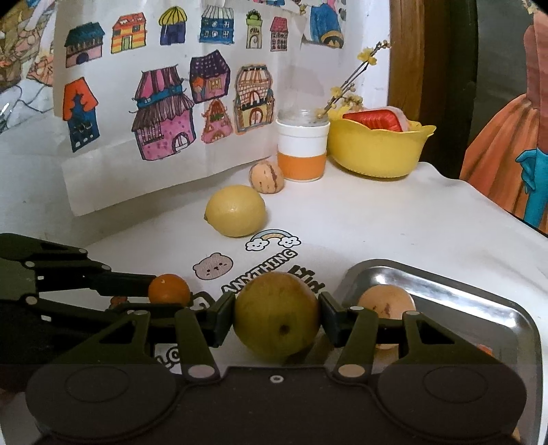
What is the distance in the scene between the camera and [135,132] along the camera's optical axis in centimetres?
24.3

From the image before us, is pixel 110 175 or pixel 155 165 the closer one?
pixel 110 175

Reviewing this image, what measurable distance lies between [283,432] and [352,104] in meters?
0.429

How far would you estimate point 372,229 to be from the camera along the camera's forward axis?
29.1 centimetres

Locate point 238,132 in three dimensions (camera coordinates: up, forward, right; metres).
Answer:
(0.145, 0.336, -0.054)

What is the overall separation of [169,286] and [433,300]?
0.217 meters

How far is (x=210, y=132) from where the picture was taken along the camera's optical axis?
30.1 centimetres

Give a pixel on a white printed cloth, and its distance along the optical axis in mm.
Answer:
(394, 219), 309 mm

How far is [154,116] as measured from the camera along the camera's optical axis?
0.811ft

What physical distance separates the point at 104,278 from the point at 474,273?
34.6cm

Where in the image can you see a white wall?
(27, 178)

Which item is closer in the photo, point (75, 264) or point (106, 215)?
point (75, 264)

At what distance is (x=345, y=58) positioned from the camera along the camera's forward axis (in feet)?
1.378

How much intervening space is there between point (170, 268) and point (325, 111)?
29.6 cm

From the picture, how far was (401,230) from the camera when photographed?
0.289 meters

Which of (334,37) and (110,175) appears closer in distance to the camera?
(110,175)

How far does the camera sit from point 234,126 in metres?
0.324

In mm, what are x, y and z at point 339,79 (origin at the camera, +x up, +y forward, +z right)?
(319, 440, 128)

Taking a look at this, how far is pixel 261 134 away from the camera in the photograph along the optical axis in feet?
1.221
